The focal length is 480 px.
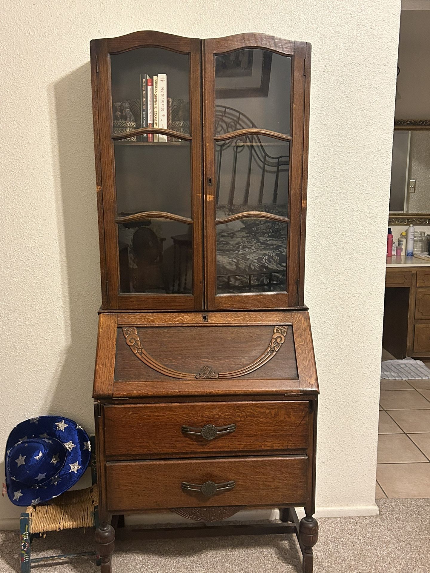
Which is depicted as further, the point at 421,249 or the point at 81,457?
the point at 421,249

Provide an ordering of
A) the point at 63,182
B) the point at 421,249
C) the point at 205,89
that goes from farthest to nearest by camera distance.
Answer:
1. the point at 421,249
2. the point at 63,182
3. the point at 205,89

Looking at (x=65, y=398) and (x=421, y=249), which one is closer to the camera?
(x=65, y=398)

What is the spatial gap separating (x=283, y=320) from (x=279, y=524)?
90cm

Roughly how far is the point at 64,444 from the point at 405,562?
131 centimetres

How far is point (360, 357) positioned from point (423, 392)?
166cm

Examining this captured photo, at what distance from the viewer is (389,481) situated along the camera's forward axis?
225cm

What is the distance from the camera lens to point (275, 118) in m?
1.56

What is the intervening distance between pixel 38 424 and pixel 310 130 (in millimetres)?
1506

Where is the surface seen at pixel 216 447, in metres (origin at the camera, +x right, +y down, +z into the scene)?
(0.00, 0.52, 1.57)

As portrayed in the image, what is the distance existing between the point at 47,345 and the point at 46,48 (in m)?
1.08

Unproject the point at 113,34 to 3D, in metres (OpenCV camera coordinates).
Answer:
(-0.36, -0.89, 1.70)

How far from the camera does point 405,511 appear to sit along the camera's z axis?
2.02 m

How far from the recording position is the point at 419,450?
2553mm

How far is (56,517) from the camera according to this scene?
1.76 meters

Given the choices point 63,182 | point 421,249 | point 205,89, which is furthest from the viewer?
point 421,249

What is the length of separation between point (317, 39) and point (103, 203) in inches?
38.2

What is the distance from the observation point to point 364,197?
6.03ft

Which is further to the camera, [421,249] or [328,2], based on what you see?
[421,249]

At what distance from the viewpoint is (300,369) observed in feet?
5.20

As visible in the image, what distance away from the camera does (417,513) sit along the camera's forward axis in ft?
6.59

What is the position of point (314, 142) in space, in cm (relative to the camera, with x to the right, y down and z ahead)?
(37, -53, 179)

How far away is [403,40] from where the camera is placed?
398cm
